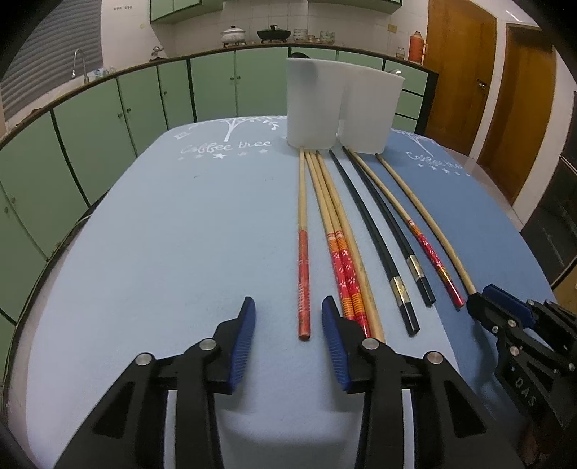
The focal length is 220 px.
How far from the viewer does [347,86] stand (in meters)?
0.207

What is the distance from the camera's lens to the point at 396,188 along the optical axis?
220 millimetres

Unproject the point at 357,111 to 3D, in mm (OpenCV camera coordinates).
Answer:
(88, -170, 233)

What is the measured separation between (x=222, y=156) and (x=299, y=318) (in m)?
0.223

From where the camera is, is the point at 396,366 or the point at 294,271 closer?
the point at 396,366

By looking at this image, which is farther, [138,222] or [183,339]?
[138,222]

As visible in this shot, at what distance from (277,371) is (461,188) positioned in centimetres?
32.9

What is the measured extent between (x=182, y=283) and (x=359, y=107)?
271 mm

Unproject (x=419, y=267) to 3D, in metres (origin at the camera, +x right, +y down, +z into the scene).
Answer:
(0.097, 0.016, 0.143)

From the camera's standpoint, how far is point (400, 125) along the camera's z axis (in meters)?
1.486

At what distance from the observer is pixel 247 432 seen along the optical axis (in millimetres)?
78

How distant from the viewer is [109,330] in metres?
0.104

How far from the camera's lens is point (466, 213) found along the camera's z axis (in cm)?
20.3

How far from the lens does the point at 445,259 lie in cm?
15.4

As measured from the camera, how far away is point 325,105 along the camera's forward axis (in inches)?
8.82

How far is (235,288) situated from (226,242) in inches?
1.58

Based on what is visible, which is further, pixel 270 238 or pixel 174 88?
pixel 174 88
